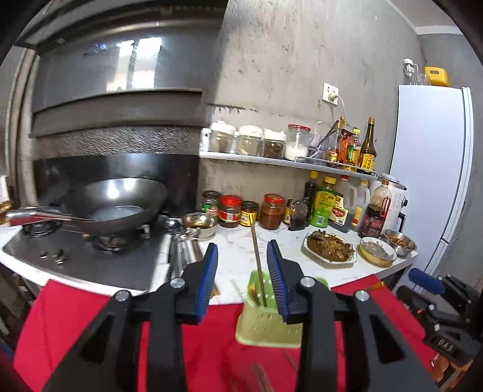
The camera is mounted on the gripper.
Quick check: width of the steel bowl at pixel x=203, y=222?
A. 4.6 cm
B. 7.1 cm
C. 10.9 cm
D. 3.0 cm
C
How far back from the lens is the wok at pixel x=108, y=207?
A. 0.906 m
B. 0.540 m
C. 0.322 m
B
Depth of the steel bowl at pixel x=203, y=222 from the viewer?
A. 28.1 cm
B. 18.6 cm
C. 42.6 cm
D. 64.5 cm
D
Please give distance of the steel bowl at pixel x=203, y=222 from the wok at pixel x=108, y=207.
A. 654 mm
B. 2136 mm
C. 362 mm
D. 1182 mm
C
